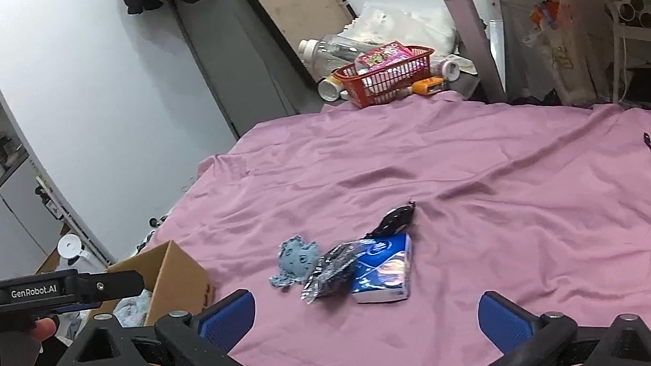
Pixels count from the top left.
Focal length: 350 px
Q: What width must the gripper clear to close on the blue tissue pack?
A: roughly 5.4 cm
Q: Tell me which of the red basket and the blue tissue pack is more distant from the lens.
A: the red basket
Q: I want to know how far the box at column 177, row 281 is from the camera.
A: roughly 36.7 cm
